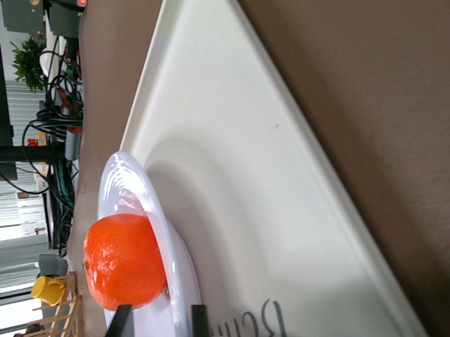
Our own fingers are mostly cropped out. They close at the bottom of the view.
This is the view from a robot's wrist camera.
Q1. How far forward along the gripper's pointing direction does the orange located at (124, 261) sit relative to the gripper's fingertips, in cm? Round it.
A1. 6cm

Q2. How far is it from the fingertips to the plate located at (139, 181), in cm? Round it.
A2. 8cm

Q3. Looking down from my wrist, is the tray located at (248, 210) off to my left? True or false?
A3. False

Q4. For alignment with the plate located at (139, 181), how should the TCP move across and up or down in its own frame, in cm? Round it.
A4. 2cm to the left / 7cm up

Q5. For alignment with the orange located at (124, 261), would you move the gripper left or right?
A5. Left

